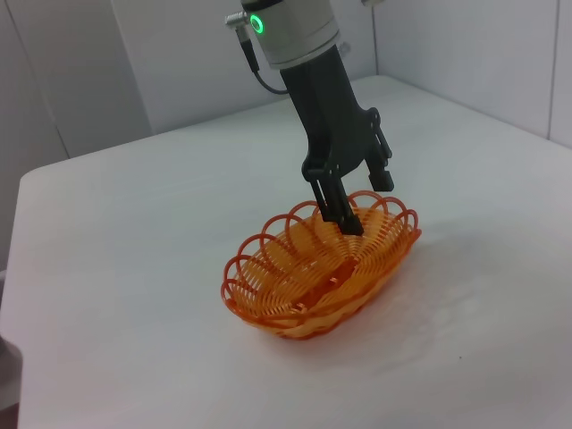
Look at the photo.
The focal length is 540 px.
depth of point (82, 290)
50.6 cm

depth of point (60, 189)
72.7 cm

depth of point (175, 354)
40.8 cm

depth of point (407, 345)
37.5 cm

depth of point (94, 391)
38.8 cm

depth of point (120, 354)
41.8 cm

